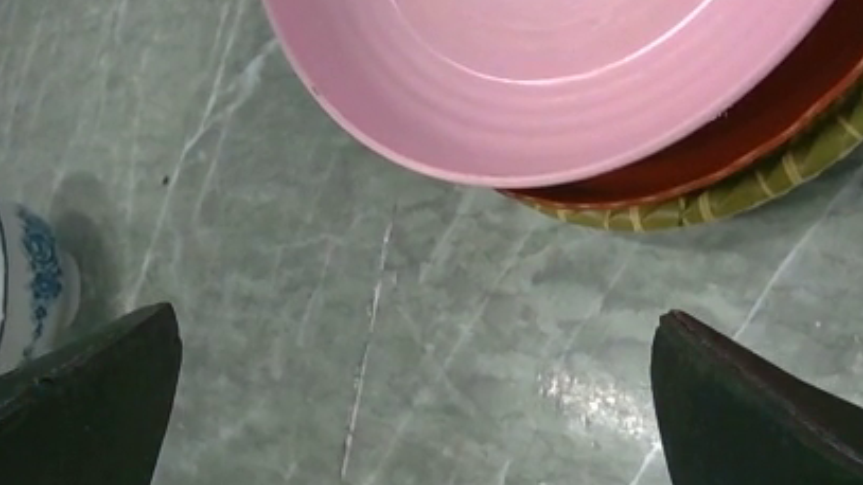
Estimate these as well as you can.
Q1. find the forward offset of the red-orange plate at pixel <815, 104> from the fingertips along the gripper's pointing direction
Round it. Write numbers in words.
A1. two inches

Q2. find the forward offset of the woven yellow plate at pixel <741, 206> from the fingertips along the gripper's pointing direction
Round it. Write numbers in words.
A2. two inches

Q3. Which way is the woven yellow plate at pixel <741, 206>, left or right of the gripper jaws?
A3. right

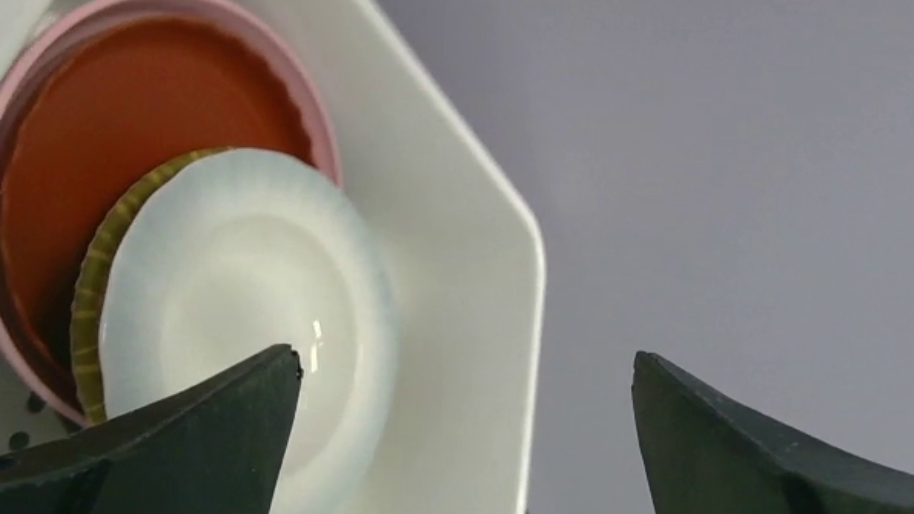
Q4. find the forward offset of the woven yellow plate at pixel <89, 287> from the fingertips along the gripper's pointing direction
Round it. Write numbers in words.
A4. two inches

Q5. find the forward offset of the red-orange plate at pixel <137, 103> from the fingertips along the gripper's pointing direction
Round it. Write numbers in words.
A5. six inches

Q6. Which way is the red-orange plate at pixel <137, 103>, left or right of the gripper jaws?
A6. left

